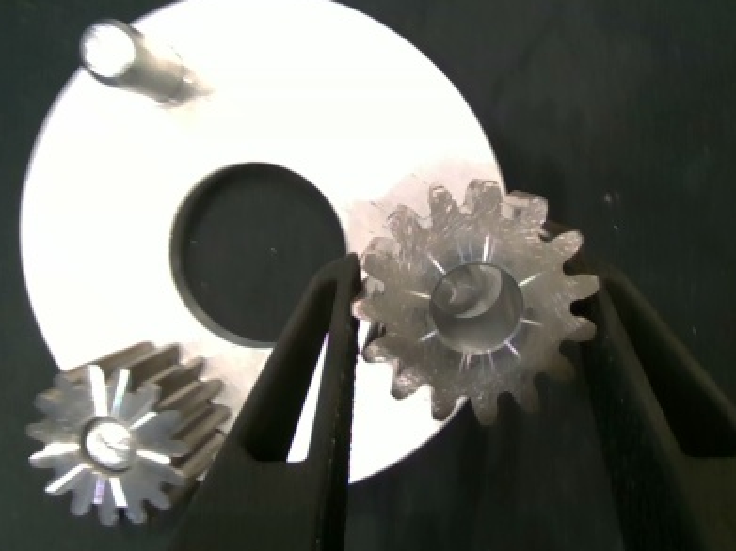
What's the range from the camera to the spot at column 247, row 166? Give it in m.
0.171 m.
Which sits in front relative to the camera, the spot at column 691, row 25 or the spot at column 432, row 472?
The spot at column 691, row 25 is closer.
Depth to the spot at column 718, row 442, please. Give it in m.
Its depth is about 0.077 m.
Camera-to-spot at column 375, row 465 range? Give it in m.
Roughly 0.169 m.
